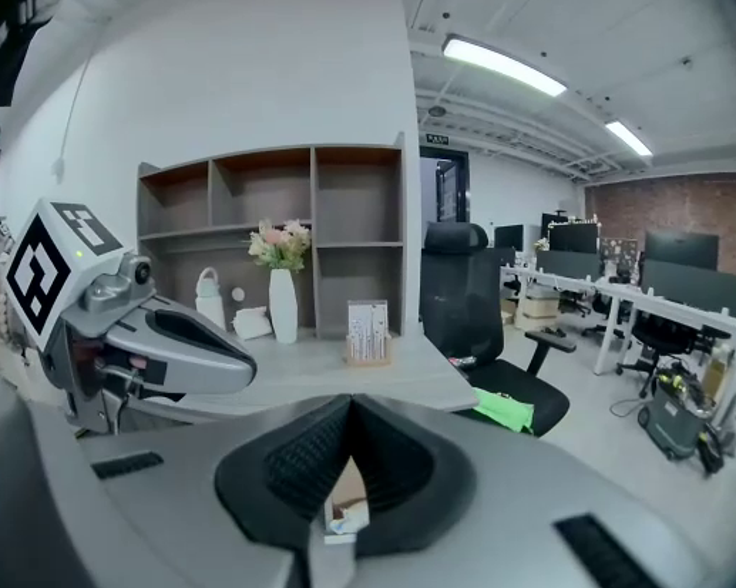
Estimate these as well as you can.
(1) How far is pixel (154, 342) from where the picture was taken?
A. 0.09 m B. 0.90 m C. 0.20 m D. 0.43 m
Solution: A
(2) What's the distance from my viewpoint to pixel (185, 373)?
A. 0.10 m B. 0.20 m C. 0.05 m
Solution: A
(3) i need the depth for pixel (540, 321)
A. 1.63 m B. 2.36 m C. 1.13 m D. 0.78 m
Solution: B
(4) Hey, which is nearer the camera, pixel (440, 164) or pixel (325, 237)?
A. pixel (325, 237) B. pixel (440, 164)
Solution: A
